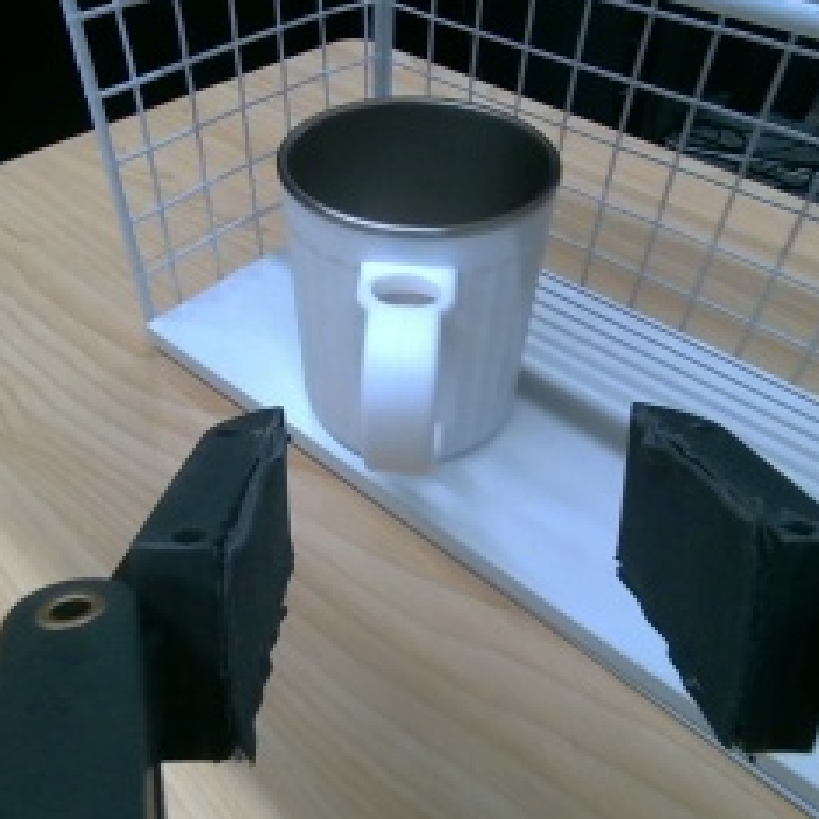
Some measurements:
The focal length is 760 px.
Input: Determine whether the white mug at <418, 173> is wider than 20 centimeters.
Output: No
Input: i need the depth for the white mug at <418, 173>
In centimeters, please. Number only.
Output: 27.7
